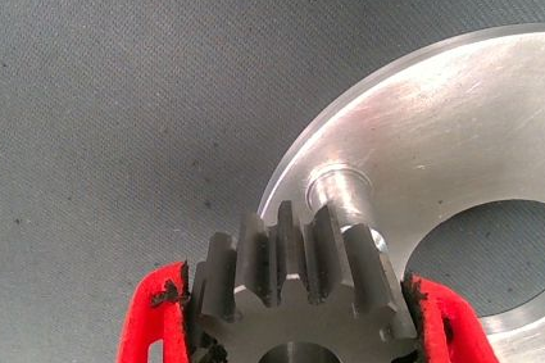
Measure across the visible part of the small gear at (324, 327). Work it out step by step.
Physical size ≈ 3.6 cm
Opposite edges: (190, 327), (413, 327)
Apparent size = 413 - 190 = 223 px
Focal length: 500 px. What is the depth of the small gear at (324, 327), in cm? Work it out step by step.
Depth = focal length × physical size / apparent size = 500 × 3.6 / 223 = 8.1 cm
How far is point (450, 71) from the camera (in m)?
0.113
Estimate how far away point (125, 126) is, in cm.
13.3
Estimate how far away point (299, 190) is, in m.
0.129
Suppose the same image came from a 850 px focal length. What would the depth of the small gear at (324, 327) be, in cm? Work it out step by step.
Depth = focal length × physical size / apparent size = 850 × 3.6 / 223 = 13.7 cm
